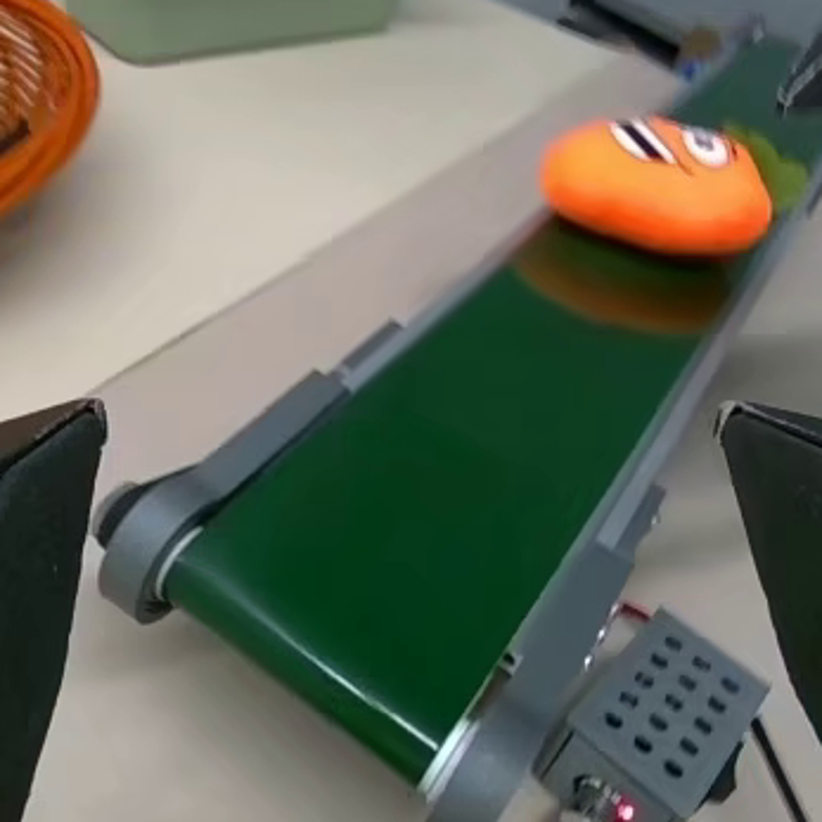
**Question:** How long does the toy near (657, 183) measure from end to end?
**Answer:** I'd put the toy near (657, 183) at 9.3 centimeters.

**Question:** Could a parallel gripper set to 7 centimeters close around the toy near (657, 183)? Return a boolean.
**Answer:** true

